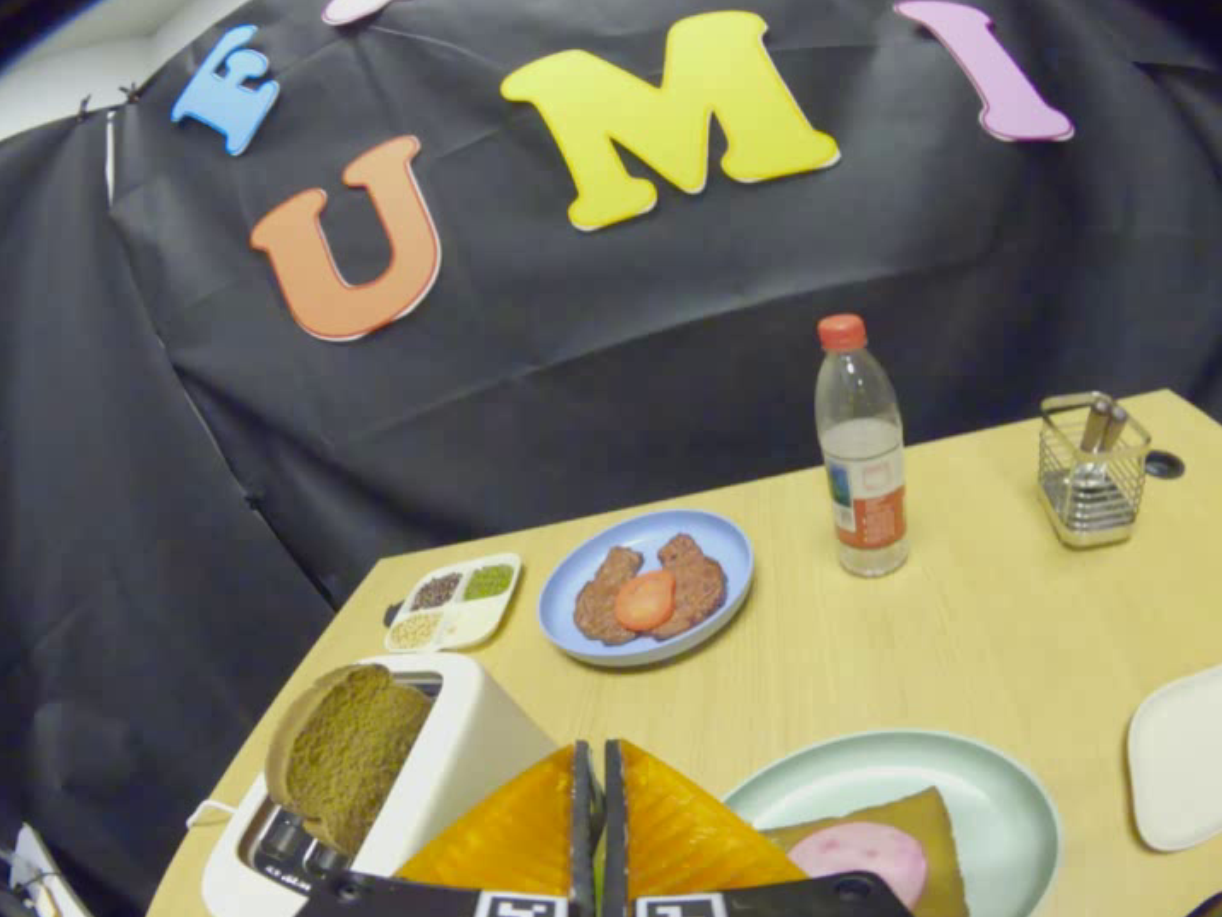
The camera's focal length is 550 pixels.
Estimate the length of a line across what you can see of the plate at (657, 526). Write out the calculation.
True size ≈ 20.7 cm
Edge pixels: (543, 624), (751, 555)
Size in the image = √((751 − 543)² + (624 − 555)²) = 219 px
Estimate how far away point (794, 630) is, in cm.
40.9
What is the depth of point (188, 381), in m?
0.740
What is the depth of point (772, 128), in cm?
50.1
